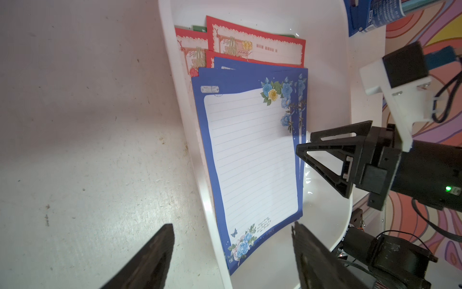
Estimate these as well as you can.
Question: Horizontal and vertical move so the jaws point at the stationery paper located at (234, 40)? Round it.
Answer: Translate 0 centimeters right and 10 centimeters up.

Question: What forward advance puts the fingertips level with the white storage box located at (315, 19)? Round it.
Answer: Roughly 22 centimeters ahead of the tips.

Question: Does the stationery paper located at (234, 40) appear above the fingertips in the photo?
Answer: Yes.

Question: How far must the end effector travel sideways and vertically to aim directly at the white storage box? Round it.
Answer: Slide 12 centimeters right and 13 centimeters up.

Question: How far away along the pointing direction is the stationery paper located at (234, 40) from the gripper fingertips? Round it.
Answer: The stationery paper located at (234, 40) is 18 centimeters ahead.

